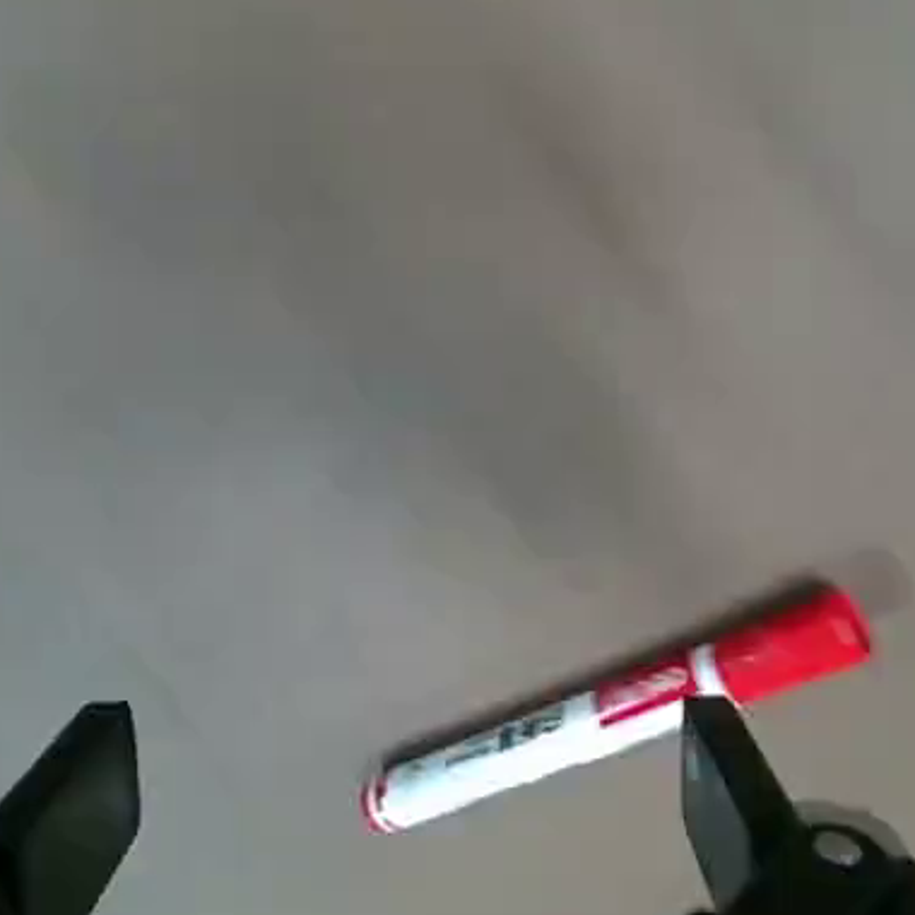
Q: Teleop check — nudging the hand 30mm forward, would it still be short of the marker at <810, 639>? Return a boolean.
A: True
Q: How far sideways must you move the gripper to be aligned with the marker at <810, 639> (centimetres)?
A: Close to 8.1cm right.
